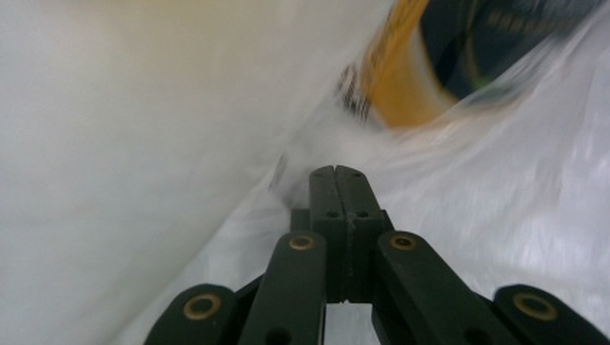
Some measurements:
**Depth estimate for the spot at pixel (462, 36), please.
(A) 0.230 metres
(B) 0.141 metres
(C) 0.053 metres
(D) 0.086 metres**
D

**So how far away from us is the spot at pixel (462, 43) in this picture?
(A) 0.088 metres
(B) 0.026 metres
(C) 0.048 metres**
A

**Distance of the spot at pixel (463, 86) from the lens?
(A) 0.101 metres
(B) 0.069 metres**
A

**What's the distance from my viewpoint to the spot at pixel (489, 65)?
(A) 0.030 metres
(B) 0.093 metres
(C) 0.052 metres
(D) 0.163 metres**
B

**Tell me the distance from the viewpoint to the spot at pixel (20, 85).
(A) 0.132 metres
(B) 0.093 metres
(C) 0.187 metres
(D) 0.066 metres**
A

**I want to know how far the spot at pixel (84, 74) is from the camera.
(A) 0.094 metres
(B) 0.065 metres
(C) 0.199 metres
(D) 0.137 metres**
D

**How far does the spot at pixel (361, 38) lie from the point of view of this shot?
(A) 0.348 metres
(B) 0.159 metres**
B

